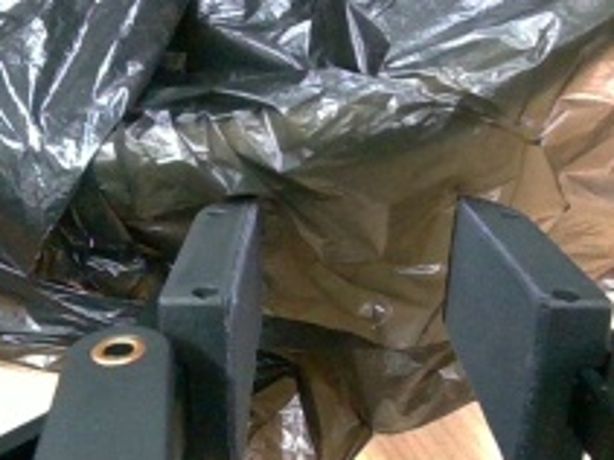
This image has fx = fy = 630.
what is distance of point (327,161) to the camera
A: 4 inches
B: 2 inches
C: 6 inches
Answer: A
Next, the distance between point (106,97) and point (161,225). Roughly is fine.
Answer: 1 inch
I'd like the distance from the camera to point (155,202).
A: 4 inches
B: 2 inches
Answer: A
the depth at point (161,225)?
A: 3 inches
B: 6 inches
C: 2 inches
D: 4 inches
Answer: D
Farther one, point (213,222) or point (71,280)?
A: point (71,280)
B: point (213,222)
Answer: A
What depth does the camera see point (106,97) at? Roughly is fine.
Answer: 4 inches
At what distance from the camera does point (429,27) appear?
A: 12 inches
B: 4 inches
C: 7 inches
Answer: B
